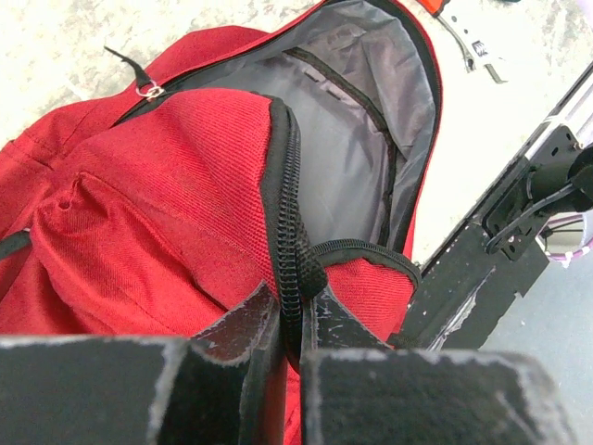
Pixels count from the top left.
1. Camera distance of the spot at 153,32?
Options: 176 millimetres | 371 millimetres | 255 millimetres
371 millimetres
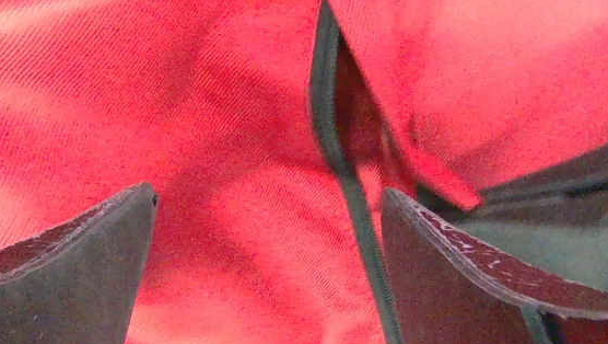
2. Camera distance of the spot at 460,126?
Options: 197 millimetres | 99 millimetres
197 millimetres
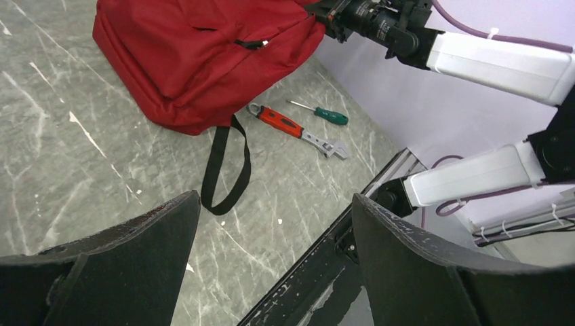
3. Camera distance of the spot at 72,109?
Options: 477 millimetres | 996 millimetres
477 millimetres
